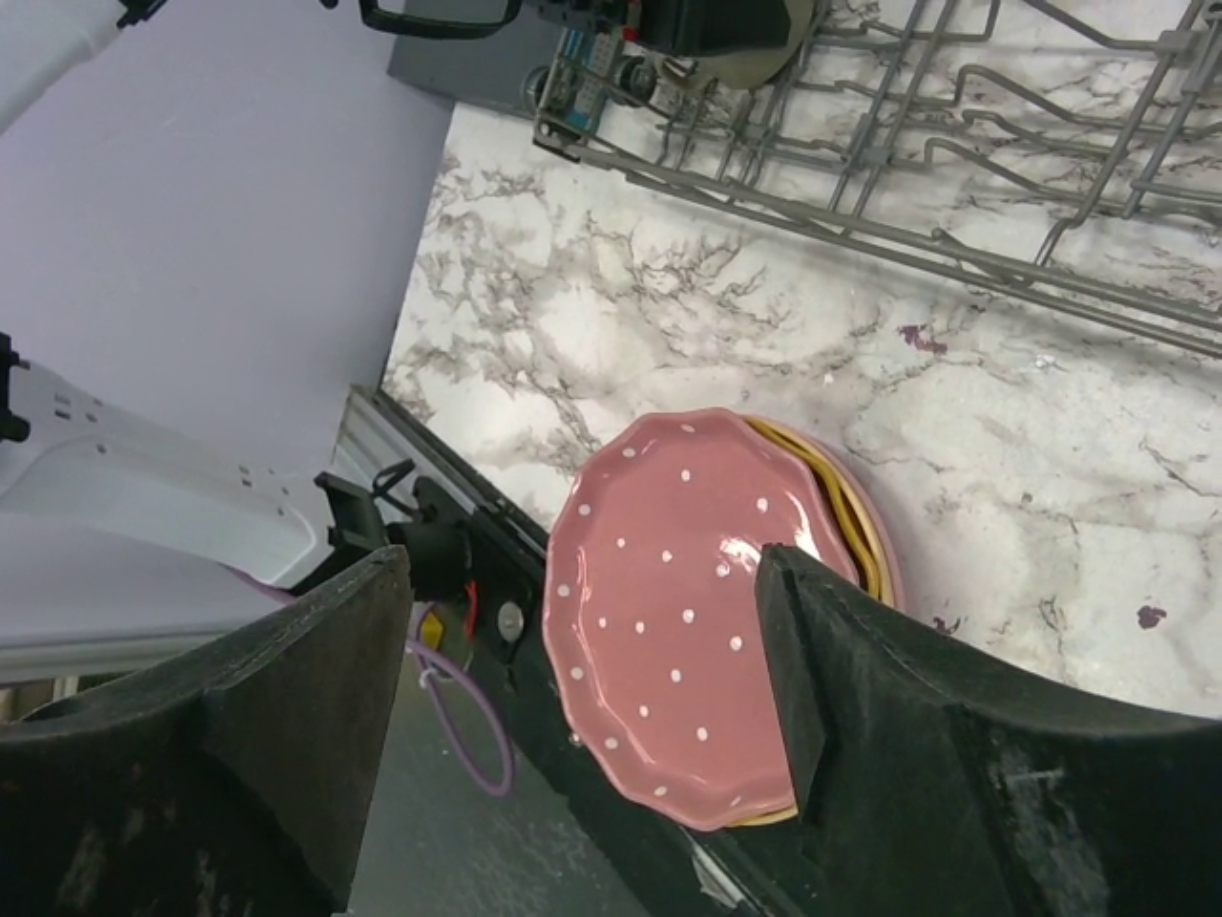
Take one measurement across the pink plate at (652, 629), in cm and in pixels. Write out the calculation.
True size ≈ 19.5 cm
Edge pixels: (635, 799), (742, 422)
Size in the image = √((742 − 635)² + (799 − 422)²) = 392 px
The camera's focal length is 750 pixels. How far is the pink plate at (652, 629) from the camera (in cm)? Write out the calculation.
Depth = focal length × true size / size in the image = 750 × 19.5 / 392 = 37.3 cm
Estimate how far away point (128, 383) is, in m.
0.681
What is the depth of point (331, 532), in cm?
49.8
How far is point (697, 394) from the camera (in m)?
0.445
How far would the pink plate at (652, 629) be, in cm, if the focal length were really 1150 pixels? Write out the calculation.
Depth = focal length × true size / size in the image = 1150 × 19.5 / 392 = 57.2 cm
